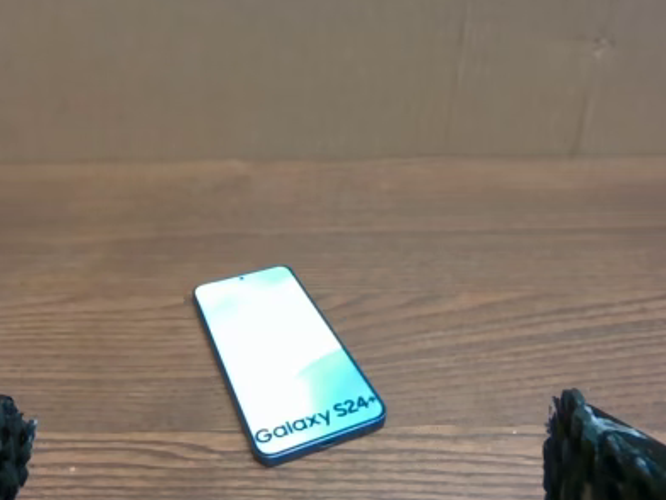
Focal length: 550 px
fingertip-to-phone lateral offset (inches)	0.4 right
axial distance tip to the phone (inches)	6.4
